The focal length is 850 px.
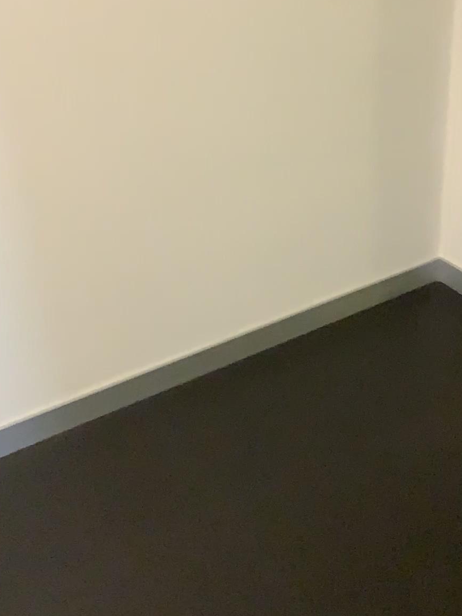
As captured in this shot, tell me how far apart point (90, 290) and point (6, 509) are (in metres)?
0.52

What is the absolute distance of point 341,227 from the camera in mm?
2377

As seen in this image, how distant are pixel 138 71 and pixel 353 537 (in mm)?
1106

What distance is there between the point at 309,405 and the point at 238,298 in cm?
34

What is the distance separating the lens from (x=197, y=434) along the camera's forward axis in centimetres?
215

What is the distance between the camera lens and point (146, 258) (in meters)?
2.09

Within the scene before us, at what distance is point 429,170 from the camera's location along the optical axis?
2444mm

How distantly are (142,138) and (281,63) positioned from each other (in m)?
0.39

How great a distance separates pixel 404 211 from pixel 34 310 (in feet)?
3.66

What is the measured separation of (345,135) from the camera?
2.23 metres

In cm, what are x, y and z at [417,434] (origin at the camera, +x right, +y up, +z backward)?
(45, -31, -209)

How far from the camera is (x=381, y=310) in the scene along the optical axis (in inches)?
99.7

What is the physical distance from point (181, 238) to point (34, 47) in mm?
603

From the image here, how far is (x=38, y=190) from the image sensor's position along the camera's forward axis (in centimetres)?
187

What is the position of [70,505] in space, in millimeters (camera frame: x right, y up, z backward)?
(-356, -438, -1975)

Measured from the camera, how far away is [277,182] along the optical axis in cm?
219

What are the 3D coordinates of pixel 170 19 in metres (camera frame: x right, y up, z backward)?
(-0.13, 0.63, -1.83)

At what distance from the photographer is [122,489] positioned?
2006 mm
